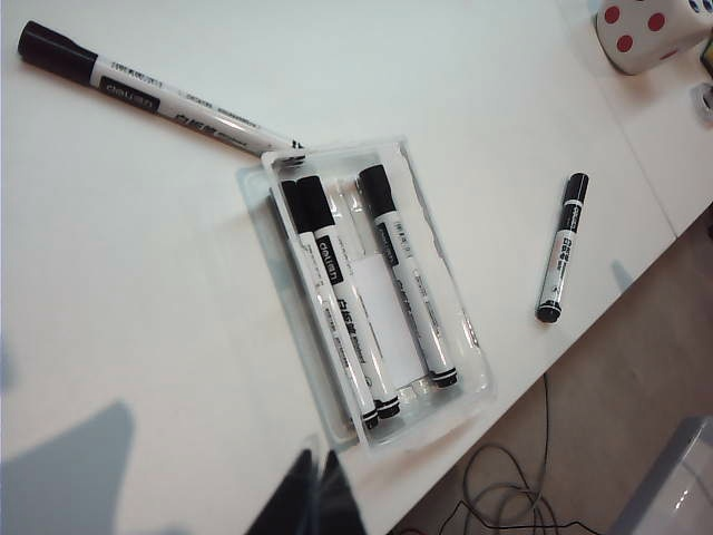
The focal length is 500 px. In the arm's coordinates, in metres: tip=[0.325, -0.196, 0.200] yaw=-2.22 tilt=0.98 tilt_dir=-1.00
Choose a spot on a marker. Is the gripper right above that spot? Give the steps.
Marker: pixel (409, 281)
Spot straight below the gripper: (174, 470)
Gap right in the image ≈ 0.117 m
Gap up in the image ≈ 0.110 m
Image right, in the arm's axes = (cos(yaw), sin(yaw)) = (cos(-2.22), sin(-2.22)) = (-0.605, -0.797)
Image up, in the arm's axes = (-sin(yaw), cos(yaw)) = (0.797, -0.605)
Move = gap right × image right + gap up × image up = 0.117 × (-0.605, -0.797) + 0.110 × (0.797, -0.605) = (0.017, -0.160) m
Goal = tip + move = (0.325, -0.196) + (0.017, -0.160) = (0.342, -0.356) m
Length of the move = √(0.017² + (-0.160)²) = 0.161 m
Lined up (within 0.02 m)? 0.161 ≥ 0.02, so no
